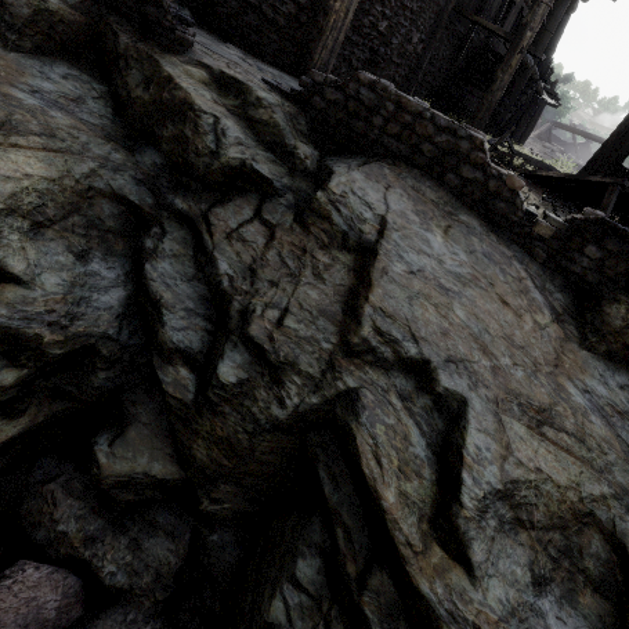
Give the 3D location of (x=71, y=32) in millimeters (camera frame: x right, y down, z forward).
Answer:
(-2783, -3235, 4859)

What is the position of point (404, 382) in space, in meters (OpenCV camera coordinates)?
(0.84, 0.61, 4.18)

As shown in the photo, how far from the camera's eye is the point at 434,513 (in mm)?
3767

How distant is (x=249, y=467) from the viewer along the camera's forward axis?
467 cm

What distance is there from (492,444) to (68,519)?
4.17 metres

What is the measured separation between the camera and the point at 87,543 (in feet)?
15.7

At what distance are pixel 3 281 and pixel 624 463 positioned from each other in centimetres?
573

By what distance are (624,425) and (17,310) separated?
18.7ft

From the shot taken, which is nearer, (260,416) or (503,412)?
(503,412)

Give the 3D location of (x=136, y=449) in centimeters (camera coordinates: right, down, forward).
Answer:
(-182, 136, 482)

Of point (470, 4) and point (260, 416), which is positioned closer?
point (260, 416)

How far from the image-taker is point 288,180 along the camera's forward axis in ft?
16.9

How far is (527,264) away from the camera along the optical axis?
497 cm

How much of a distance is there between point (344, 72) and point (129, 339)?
6.66 meters

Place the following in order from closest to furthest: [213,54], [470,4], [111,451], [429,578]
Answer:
[429,578], [111,451], [213,54], [470,4]

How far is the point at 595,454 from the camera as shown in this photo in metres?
4.09

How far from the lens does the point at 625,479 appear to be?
4124 millimetres

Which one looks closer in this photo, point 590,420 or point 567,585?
point 567,585

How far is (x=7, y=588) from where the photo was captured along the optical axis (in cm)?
428

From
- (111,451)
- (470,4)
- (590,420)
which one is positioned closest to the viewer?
(590,420)

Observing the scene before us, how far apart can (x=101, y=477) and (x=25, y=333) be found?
1631 mm

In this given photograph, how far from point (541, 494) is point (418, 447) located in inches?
43.1

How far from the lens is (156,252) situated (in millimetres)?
5014
